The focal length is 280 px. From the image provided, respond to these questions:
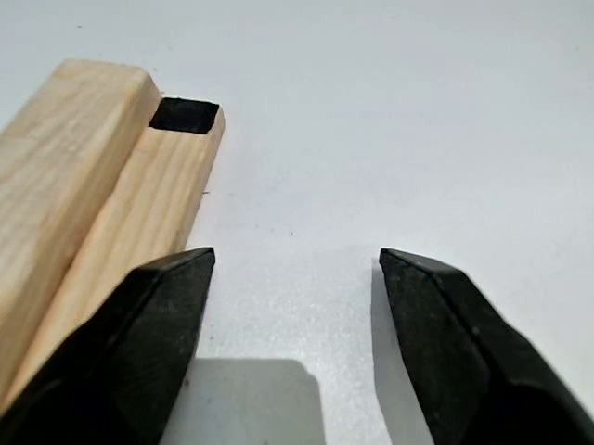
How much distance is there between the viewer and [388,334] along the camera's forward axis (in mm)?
87

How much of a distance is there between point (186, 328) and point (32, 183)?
0.064 m

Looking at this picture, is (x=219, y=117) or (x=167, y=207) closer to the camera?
(x=167, y=207)

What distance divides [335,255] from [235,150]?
6.2 centimetres

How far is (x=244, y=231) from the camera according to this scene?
0.102m

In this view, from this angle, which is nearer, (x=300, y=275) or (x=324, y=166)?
(x=300, y=275)

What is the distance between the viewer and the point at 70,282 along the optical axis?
0.081 metres

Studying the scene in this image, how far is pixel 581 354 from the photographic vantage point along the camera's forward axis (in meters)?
0.086

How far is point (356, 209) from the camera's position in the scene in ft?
0.357

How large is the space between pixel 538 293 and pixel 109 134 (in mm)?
154

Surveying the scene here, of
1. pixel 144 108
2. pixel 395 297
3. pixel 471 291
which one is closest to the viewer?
pixel 471 291

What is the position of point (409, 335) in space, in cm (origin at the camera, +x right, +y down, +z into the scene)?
(3.2, 2.7, 7.9)

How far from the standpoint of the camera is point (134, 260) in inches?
3.40

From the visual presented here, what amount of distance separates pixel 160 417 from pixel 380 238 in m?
0.085

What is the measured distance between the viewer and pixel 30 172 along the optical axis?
86 mm

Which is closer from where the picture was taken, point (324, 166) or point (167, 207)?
point (167, 207)

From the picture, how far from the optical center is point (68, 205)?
82 mm

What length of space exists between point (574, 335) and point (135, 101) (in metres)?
0.170

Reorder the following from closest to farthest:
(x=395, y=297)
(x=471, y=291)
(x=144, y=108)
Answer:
(x=471, y=291)
(x=395, y=297)
(x=144, y=108)

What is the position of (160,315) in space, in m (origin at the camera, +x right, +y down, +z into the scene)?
(-0.033, 0.018, 0.068)

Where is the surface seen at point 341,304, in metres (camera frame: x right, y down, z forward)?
(0.014, 0.021, 0.091)

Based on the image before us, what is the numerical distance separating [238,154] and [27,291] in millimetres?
81

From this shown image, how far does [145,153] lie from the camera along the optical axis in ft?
0.340
